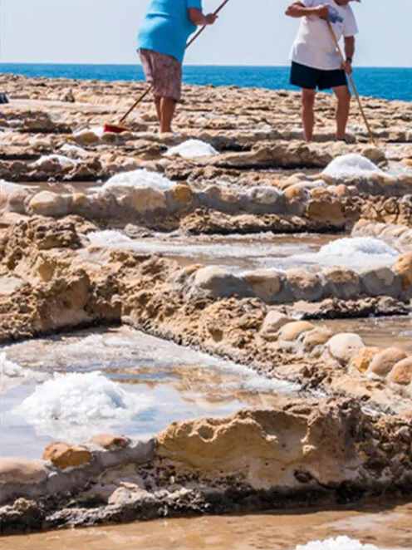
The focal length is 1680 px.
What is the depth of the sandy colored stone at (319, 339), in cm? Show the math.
Endpoints: (302, 348), (330, 329)
True size ≈ 11.3 cm
Apparent size = sqrt((330 - 302)^2 + (348 - 329)^2) = 34 px
Depth = focal length * true size / apparent size = 1680 * 11.3 / 34 = 558.4 cm
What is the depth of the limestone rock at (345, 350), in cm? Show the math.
Endpoints: (333, 358), (357, 334)
True size ≈ 11.1 cm
Apparent size = sqrt((357 - 333)^2 + (358 - 334)^2) = 34 px
Depth = focal length * true size / apparent size = 1680 * 11.1 / 34 = 548.5 cm
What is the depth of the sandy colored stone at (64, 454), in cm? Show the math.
Endpoints: (43, 452), (92, 460)
True size ≈ 11.5 cm
Apparent size = sqrt((92 - 43)^2 + (460 - 452)^2) = 50 px
Depth = focal length * true size / apparent size = 1680 * 11.5 / 50 = 386.4 cm
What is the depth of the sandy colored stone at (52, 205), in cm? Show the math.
Endpoints: (28, 200), (70, 207)
True size ≈ 24.0 cm
Apparent size = sqrt((70 - 28)^2 + (207 - 200)^2) = 43 px
Depth = focal length * true size / apparent size = 1680 * 24.0 / 43 = 937.7 cm
